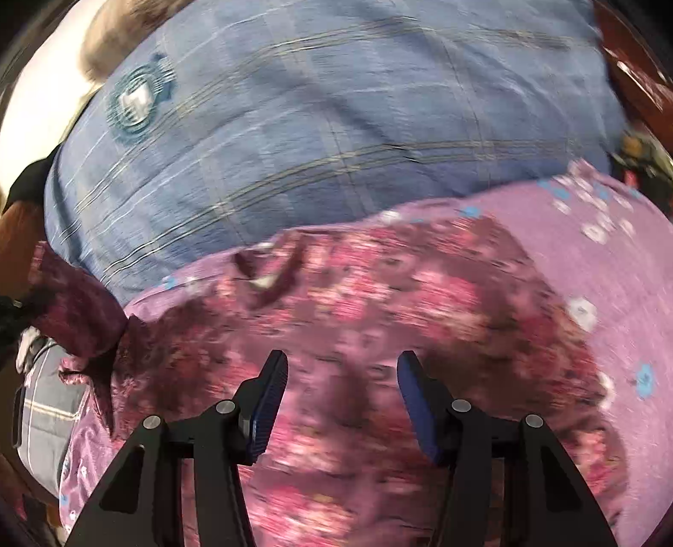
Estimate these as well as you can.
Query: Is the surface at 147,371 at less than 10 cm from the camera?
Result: No.
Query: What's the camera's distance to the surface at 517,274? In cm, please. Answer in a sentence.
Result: The surface at 517,274 appears at a camera distance of 14.2 cm.
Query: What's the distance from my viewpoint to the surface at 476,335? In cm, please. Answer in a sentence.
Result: In camera coordinates, the surface at 476,335 has a depth of 12.9 cm.
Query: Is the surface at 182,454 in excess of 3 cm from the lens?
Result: Yes.
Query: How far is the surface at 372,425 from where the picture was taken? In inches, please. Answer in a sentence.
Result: From where the picture was taken, the surface at 372,425 is about 4.7 in away.
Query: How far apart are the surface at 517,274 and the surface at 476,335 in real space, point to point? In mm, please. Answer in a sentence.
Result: A string stretched from the surface at 517,274 to the surface at 476,335 would measure 55 mm.
